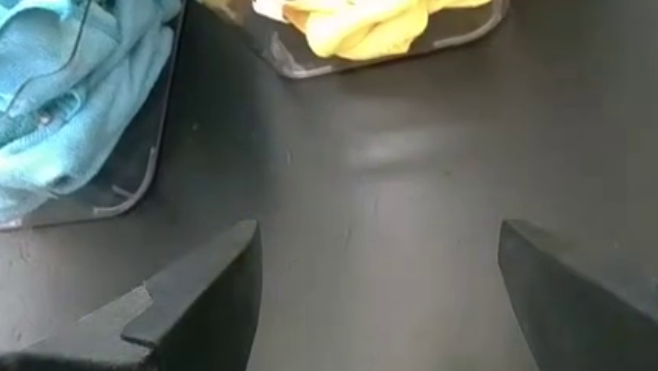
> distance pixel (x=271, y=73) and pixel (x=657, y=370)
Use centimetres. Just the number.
28.3
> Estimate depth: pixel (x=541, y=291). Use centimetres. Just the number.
8.8
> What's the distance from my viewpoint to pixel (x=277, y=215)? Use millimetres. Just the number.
274
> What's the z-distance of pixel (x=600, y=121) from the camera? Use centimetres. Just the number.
23.3
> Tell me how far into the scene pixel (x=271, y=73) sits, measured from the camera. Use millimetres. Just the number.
317
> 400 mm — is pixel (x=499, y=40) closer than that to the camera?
Yes.
